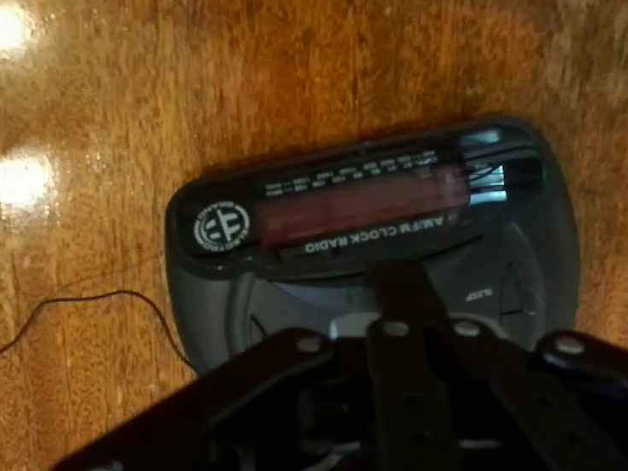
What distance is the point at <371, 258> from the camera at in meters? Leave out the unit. 0.188
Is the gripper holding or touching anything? The gripper is over the clock radio, but it isn't clear whether it is touching it.
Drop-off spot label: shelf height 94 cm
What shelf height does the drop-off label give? 94 cm
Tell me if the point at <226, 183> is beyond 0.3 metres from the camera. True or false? False.
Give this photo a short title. Clock radio on a wooden surface
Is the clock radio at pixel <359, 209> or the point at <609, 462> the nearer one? point at <609, 462>
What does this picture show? A dark clock radio lies upside down to the camera on a shiny brown wooden surface, with a thin dark wire at the left and a black gripper over its lower part.
